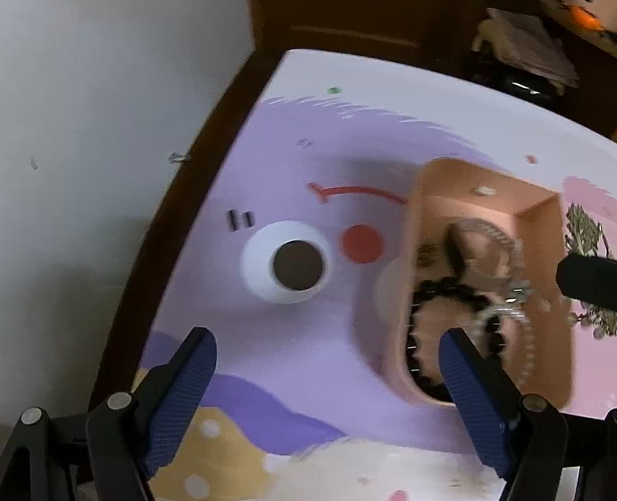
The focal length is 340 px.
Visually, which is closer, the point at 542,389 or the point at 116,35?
the point at 542,389

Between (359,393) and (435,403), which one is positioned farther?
(359,393)

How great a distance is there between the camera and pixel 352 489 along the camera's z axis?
0.176 meters

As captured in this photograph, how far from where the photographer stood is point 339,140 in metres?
0.306

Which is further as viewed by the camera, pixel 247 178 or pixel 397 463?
pixel 247 178

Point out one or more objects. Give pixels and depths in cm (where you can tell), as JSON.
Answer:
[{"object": "black bead bracelet", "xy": [441, 290]}, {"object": "peach tray", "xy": [549, 323], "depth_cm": 20.4}, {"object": "gold ornament", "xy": [585, 235]}, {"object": "clear crystal bracelet", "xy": [502, 251]}]

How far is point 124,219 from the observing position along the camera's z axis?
0.814 meters

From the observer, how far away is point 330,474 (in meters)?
0.182

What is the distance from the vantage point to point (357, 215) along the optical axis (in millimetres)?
269

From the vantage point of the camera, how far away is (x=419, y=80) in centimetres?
35.3

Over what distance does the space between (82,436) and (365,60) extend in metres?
0.437

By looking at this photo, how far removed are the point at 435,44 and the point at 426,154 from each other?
3.961 ft

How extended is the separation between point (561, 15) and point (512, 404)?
0.873 metres

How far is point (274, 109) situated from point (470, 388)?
0.315 m

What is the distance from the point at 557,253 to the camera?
0.215 metres

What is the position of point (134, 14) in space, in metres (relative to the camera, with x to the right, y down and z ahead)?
(-0.420, -0.552, 0.579)

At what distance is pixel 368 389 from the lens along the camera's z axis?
208mm

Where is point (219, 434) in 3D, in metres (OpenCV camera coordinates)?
(-0.059, 0.120, 0.193)
